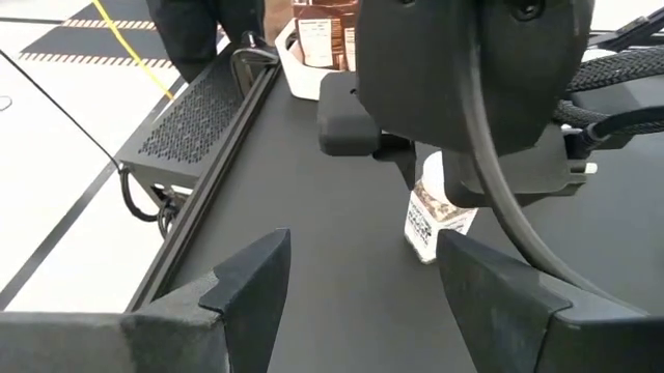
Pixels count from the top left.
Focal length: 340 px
Depth-wise, along the approach, the white lid located at 432,172 lies in front of the fingers by 153 millimeters.
To line up with the white lid located at 432,172, the gripper must shift right.
